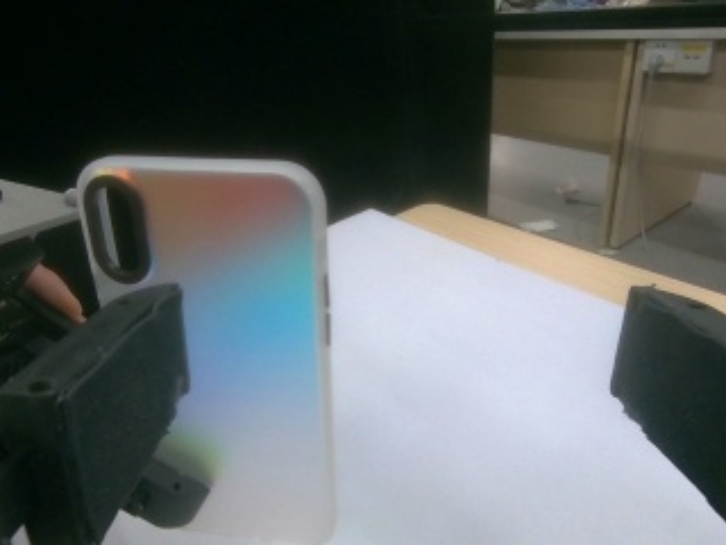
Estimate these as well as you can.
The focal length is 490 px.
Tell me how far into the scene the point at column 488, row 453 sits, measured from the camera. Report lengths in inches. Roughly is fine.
around 11 in
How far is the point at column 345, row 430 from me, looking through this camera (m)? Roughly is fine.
around 0.31 m
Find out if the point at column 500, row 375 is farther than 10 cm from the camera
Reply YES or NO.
YES
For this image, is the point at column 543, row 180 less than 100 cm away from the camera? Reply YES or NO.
NO
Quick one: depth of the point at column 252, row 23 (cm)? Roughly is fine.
around 115 cm
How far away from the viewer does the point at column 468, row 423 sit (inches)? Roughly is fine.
around 12 in
